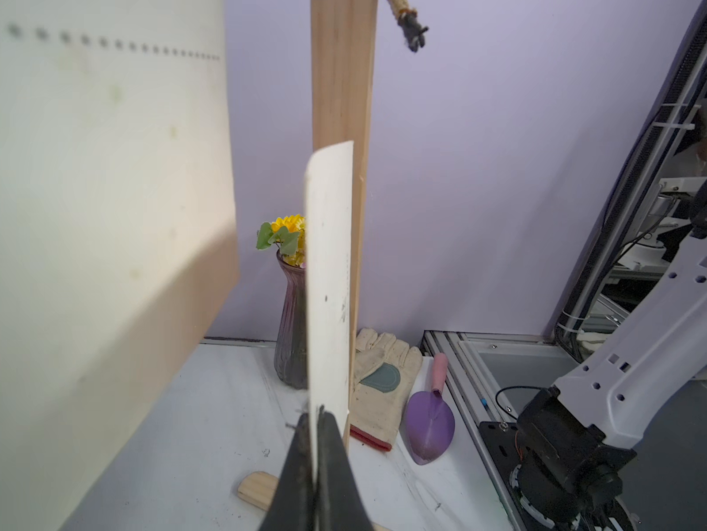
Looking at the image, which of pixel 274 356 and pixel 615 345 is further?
pixel 274 356

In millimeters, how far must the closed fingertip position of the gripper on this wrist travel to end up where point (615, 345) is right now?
367

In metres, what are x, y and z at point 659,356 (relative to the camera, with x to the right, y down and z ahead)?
(0.276, 0.077, 0.307)

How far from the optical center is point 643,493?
0.449m

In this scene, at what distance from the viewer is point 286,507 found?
0.197 feet

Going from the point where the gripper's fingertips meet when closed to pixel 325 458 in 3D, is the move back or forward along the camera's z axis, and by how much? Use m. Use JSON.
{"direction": "back", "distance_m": 0.024}

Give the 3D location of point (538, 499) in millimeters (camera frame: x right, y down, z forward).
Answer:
(214, 257, 381)

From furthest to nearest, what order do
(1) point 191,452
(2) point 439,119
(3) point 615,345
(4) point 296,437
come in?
(2) point 439,119
(1) point 191,452
(3) point 615,345
(4) point 296,437

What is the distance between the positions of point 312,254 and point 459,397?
1.830ft

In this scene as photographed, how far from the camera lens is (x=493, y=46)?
47.0 cm

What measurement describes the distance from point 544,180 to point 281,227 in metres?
0.477

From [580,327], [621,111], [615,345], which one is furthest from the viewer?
[580,327]

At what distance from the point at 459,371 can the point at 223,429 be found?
42.8 centimetres

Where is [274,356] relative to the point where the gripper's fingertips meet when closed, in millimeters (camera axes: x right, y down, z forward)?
(-141, 111, 454)

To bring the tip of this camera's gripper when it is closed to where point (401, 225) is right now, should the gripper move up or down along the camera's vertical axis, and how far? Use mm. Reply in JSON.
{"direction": "up", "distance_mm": 119}

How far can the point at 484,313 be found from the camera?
687 mm

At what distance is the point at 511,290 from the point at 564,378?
32.1 centimetres

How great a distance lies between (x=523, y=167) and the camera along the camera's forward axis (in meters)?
0.556

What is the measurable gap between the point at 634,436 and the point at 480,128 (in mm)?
420

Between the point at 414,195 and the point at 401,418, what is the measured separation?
0.348m

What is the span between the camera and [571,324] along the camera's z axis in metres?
0.686

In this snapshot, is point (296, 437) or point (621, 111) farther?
point (621, 111)

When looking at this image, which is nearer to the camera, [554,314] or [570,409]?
[570,409]

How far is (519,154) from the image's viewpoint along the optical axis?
546 mm

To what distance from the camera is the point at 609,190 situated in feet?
1.962

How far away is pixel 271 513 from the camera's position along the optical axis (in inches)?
2.31

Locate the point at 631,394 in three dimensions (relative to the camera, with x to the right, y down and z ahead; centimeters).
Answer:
(26.0, 11.5, 31.7)
